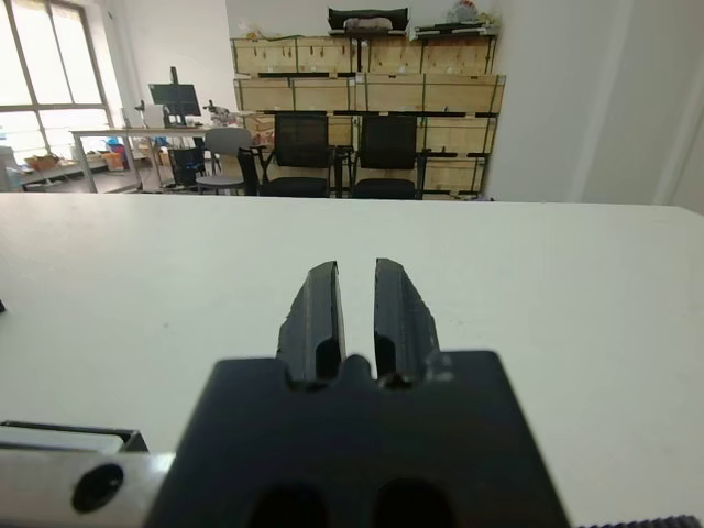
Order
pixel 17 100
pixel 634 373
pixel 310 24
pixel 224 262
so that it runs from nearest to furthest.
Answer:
pixel 634 373, pixel 224 262, pixel 310 24, pixel 17 100

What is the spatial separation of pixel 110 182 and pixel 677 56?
5.019 m

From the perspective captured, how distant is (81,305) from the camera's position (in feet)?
0.898

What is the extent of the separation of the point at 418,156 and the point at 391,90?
505mm

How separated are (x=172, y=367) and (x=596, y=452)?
23.9cm

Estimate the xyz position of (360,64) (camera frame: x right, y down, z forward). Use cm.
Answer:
(-2.7, -170.4, 254.2)

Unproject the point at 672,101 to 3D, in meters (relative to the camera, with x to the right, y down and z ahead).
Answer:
(1.977, -1.158, 2.013)

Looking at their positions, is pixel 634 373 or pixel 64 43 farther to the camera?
pixel 64 43

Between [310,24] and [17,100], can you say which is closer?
[310,24]

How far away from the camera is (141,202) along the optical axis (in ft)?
1.925

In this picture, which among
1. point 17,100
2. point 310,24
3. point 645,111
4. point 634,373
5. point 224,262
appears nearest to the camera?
point 634,373

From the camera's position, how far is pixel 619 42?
78.54 inches

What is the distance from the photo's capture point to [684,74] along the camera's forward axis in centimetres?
194.8

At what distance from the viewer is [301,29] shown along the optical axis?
250.6 cm

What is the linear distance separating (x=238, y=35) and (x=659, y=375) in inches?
131.33

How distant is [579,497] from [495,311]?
15.4 cm

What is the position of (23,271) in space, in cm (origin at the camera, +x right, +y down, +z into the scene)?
(-35.4, -1.2, 33.1)

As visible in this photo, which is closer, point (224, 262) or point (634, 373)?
point (634, 373)

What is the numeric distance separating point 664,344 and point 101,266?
51.2 cm

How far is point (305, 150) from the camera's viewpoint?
2.488 meters

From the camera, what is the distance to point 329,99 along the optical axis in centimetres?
264.6

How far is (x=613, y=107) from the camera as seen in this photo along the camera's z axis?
209.4cm

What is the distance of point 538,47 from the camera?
2.135 meters
